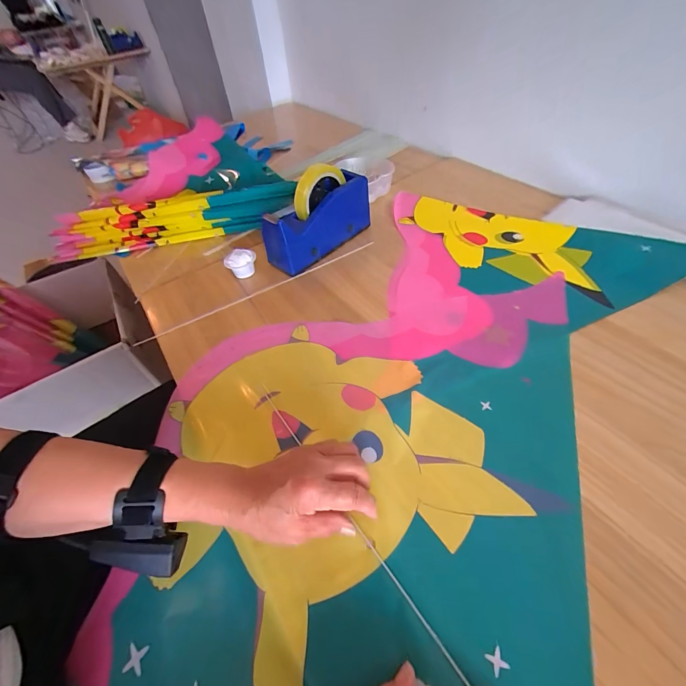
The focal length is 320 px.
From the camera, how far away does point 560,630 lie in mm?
253

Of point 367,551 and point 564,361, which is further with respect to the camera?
point 564,361

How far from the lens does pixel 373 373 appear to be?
1.354 feet

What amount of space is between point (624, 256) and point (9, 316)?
1.240 metres

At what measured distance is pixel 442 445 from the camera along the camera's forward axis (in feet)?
1.145

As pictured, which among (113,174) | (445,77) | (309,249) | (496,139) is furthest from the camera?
(496,139)

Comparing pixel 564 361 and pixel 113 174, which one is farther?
pixel 113 174

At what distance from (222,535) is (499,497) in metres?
0.273

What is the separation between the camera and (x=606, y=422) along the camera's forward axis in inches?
13.78

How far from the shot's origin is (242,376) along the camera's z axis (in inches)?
16.56

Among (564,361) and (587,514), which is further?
(564,361)

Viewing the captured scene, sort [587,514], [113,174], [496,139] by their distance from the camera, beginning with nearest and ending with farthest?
[587,514]
[113,174]
[496,139]

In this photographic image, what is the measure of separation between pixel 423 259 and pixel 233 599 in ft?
1.690

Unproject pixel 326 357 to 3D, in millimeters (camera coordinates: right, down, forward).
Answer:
(-22, 20, 436)

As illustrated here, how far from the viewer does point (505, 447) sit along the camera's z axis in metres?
0.344

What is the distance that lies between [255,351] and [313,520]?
0.246 meters

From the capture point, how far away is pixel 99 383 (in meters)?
0.623

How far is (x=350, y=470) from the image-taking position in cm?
28.6

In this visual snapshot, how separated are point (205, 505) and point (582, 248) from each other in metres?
0.647

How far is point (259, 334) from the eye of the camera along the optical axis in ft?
1.562

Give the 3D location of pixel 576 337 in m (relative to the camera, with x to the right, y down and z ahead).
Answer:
(0.308, -0.008, 0.426)

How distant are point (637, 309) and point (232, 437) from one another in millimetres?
563

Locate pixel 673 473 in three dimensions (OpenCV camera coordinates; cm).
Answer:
(32.2, 12.7, 31.4)
